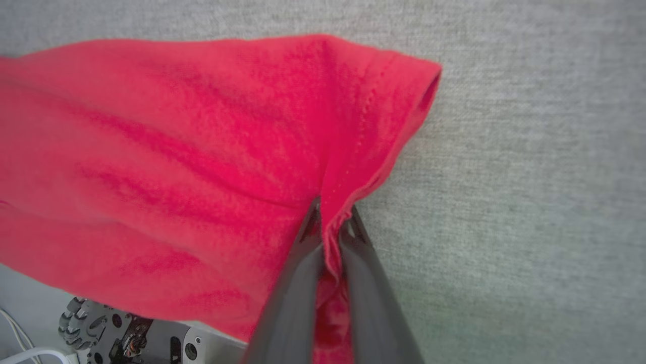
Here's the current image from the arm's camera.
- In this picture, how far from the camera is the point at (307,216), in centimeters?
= 9.3
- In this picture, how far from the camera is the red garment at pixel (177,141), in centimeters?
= 10.4
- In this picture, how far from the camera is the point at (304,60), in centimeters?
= 8.6
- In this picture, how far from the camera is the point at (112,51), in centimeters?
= 10.4
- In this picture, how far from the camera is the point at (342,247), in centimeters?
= 7.8
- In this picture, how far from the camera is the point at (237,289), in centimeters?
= 11.7
